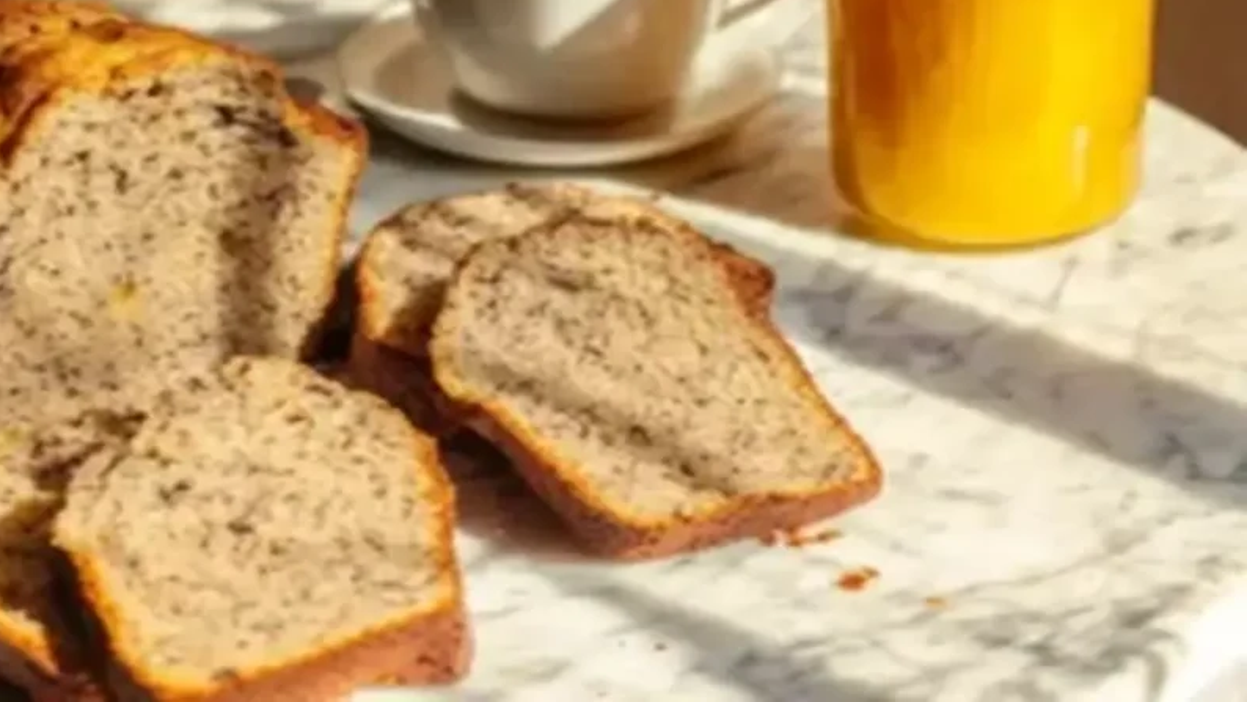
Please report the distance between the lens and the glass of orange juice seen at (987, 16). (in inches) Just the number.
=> 45.8
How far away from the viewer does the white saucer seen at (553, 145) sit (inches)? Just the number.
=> 49.1
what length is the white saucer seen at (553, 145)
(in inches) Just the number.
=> 5.1
